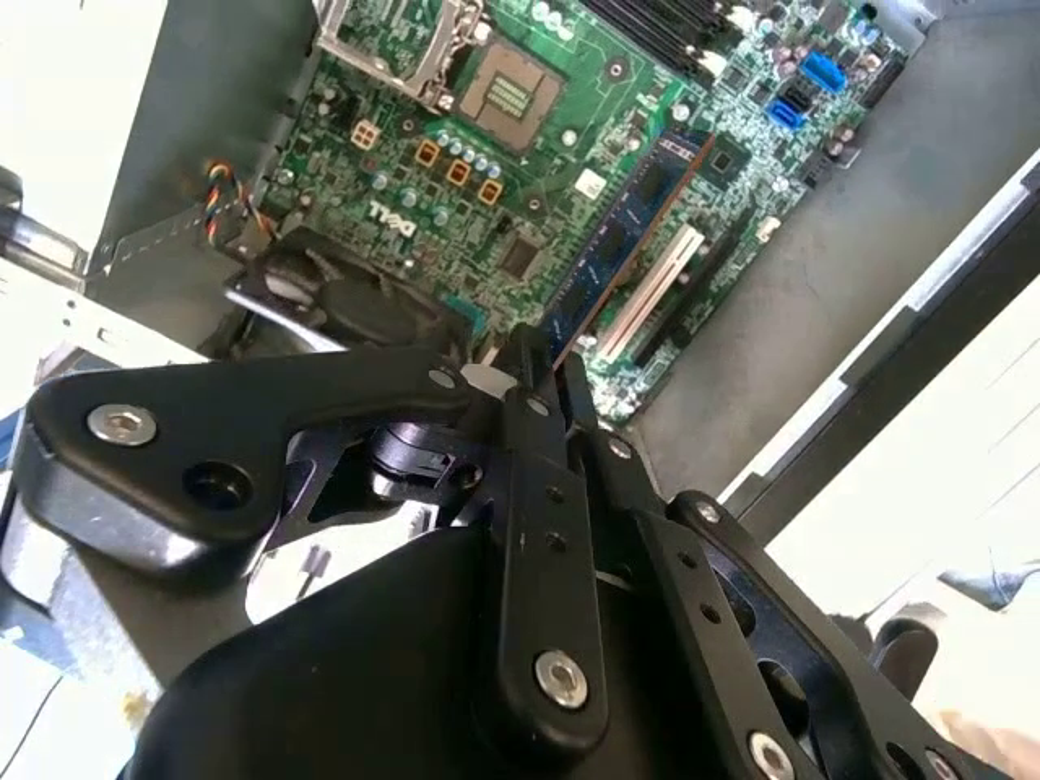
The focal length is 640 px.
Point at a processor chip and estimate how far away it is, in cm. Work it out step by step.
Location: (511, 96)
Opposite edges: (489, 132), (531, 57)
Apparent size = sqrt((531 - 489)^2 + (132 - 57)^2) = 86 px
Physical size: about 4.0 cm
Distance = focal length * physical size / apparent size = 640 * 4.0 / 86 = 29.8 cm
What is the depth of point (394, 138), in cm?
32.5
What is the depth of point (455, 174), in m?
0.329
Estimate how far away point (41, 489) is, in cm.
6.6
